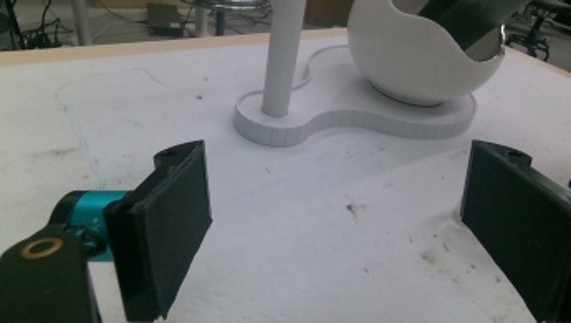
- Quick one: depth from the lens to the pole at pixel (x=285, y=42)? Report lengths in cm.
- 23.3 cm
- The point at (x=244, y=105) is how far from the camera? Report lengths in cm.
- 26.8 cm
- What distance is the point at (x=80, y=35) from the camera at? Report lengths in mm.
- 1572 mm
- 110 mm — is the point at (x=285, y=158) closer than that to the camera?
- no
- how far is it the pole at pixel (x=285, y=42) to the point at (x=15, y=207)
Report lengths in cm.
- 17.4 cm
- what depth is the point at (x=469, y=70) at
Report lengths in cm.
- 26.2 cm
